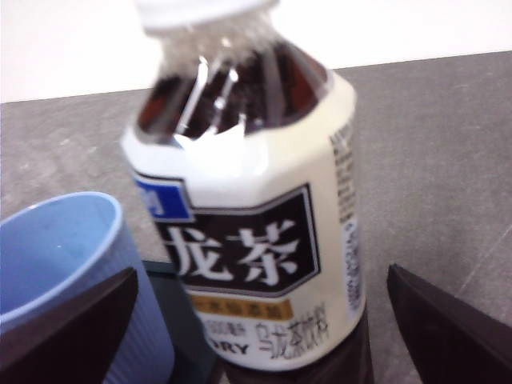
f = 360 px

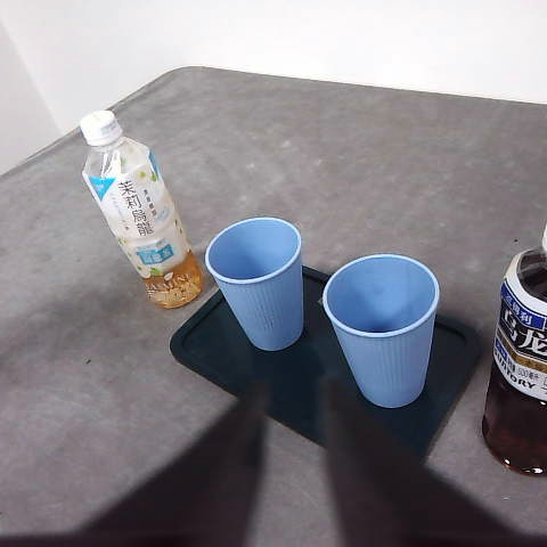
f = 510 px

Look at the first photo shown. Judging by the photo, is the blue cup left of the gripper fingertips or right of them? left
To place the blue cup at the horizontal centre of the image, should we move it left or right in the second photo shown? left
